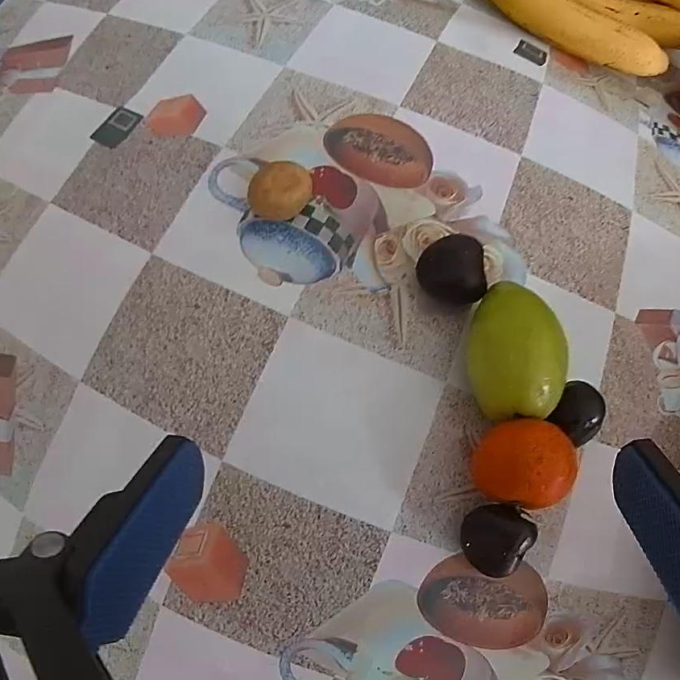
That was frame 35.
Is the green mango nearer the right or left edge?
right
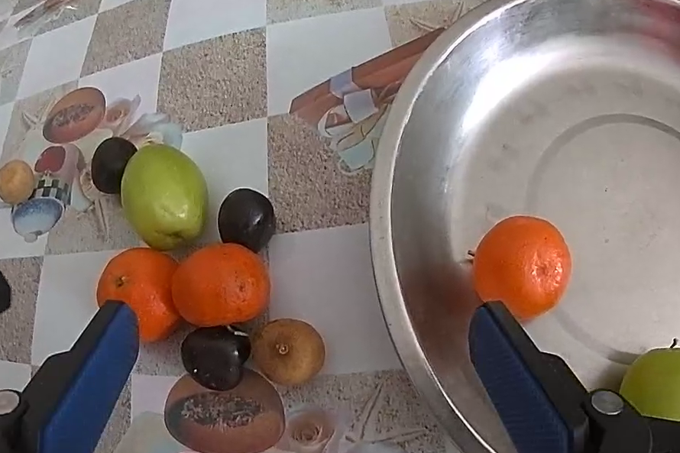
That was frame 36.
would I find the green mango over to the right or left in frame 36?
left
